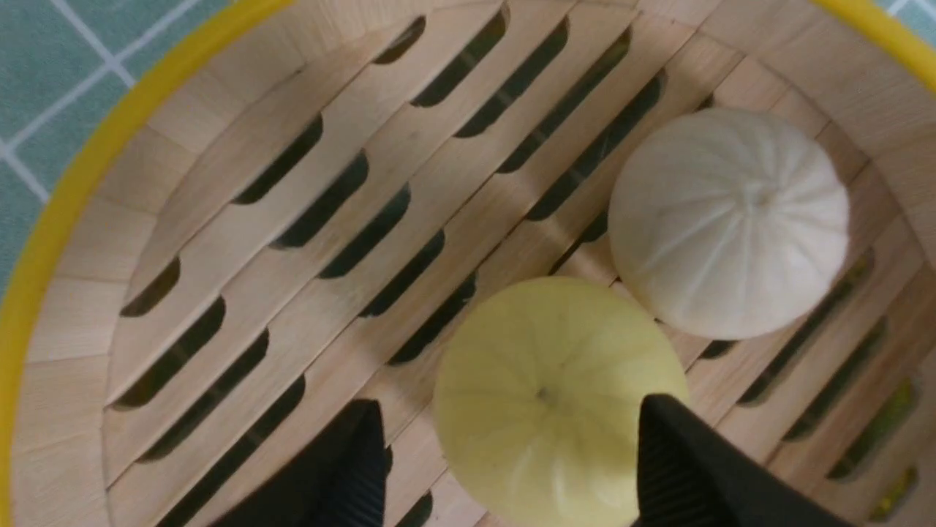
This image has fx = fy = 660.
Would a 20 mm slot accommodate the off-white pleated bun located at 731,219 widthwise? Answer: no
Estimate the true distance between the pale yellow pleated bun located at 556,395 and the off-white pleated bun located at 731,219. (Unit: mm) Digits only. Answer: 51
